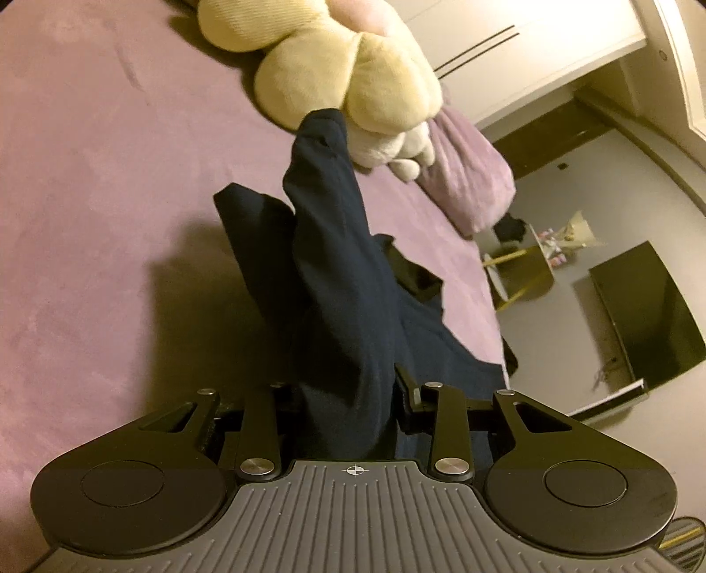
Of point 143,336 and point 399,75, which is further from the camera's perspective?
point 399,75

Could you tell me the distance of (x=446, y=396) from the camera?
0.312 feet

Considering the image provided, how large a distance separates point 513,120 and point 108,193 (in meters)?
4.073

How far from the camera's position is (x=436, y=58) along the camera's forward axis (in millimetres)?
1605

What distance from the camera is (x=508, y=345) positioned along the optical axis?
2.157 m

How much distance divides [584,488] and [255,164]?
0.404 meters

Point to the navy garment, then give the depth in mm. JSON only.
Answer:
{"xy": [336, 273], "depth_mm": 129}

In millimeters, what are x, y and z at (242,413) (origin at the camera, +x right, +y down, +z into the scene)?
(-33, 34, 86)

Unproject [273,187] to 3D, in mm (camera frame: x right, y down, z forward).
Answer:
(-98, -126, 367)

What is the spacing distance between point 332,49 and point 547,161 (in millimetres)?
3185

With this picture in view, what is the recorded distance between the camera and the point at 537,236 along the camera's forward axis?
1.997 metres

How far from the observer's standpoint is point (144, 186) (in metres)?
0.222

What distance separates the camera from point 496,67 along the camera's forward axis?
5.225ft

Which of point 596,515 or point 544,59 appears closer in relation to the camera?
point 596,515

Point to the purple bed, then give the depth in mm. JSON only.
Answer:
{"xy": [88, 185], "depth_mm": 177}

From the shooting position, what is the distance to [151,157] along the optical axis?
237mm

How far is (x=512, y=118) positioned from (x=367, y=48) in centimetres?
364.5

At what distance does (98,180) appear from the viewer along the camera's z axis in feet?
0.607

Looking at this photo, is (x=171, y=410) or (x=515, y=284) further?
(x=515, y=284)
